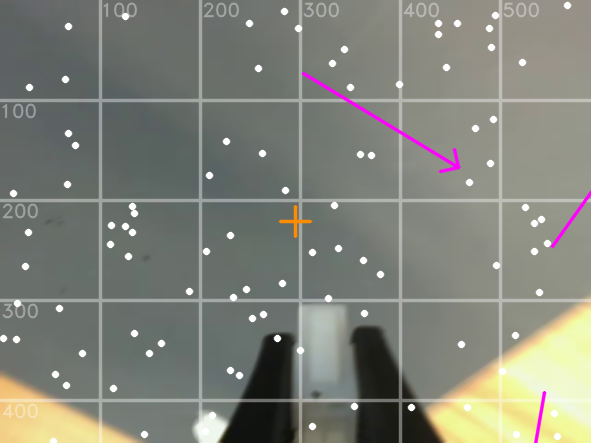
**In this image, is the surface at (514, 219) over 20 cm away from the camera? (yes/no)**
no

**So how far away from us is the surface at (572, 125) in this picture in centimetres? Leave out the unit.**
14.8

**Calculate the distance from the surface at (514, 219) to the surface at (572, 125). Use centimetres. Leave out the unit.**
3.1

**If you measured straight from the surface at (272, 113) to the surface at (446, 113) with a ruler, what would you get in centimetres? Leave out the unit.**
4.5

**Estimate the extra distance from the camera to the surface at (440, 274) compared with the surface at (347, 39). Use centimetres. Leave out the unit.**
4.0

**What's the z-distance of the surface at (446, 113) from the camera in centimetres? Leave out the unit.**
14.7

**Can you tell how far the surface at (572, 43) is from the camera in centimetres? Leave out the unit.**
13.6

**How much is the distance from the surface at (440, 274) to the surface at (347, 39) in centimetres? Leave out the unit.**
8.0

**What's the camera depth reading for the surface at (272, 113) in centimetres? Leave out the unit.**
14.7

